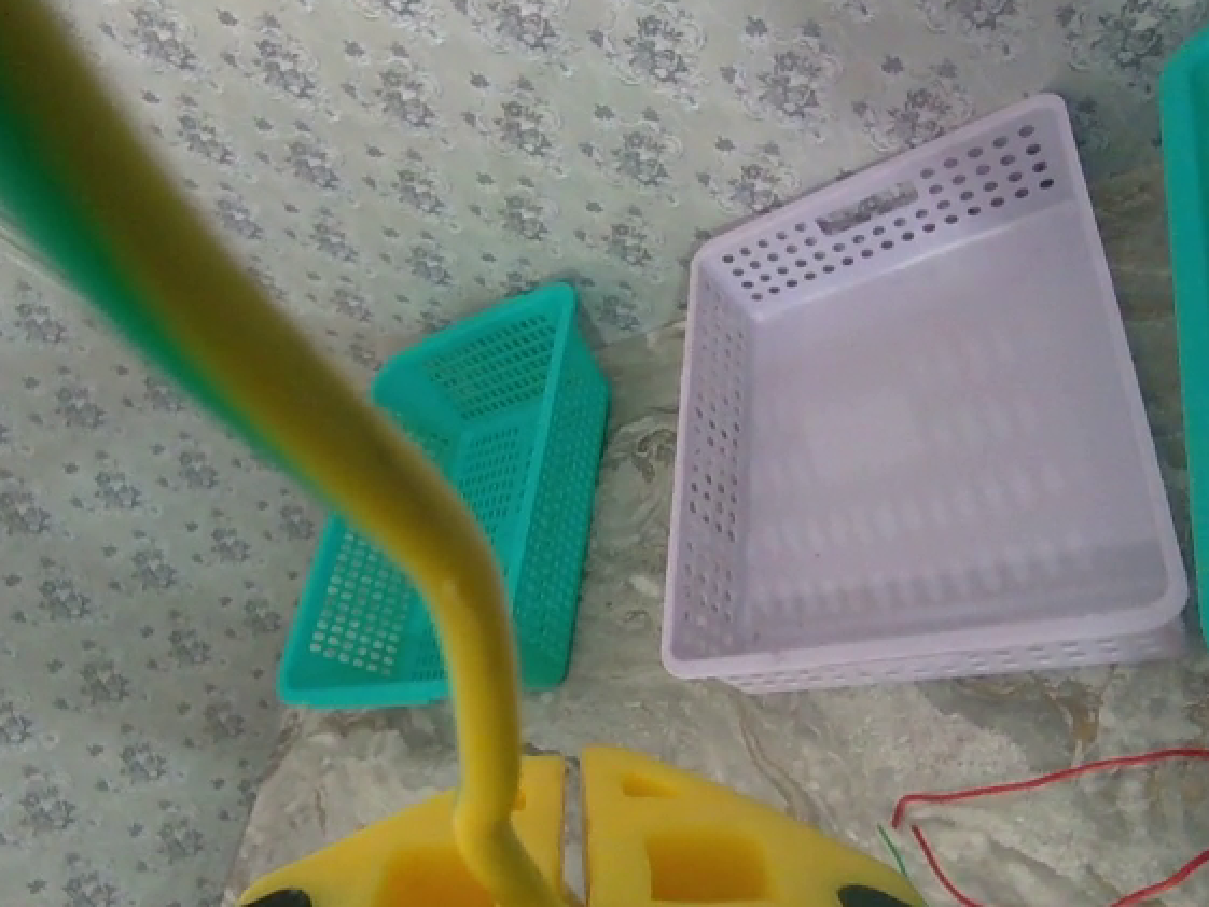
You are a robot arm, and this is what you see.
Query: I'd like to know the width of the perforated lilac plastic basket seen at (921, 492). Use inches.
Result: 10.3
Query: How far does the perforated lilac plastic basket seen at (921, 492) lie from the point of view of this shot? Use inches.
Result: 20.3
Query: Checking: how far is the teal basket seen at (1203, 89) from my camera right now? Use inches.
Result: 16.4
